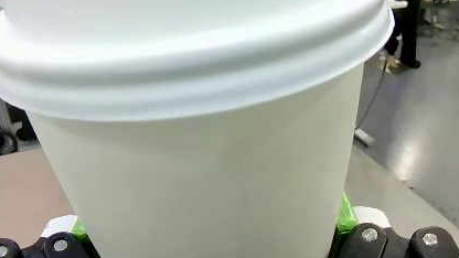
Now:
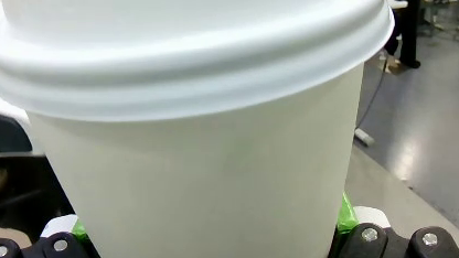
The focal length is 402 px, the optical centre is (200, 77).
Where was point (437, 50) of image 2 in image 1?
[437, 50]
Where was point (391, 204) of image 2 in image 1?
[391, 204]
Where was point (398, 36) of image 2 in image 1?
[398, 36]
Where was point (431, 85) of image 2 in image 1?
[432, 85]
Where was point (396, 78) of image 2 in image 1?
[396, 78]
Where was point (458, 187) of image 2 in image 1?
[458, 187]
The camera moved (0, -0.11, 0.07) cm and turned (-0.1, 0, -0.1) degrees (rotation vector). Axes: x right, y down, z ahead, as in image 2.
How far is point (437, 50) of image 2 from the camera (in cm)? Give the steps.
Same point in image 1: (437, 50)
Lens distortion: too large to triangulate
Depth ≈ 334.4 cm
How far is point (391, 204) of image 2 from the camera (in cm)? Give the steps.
Same point in image 1: (391, 204)
Lens distortion: too large to triangulate
Depth ≈ 168.9 cm
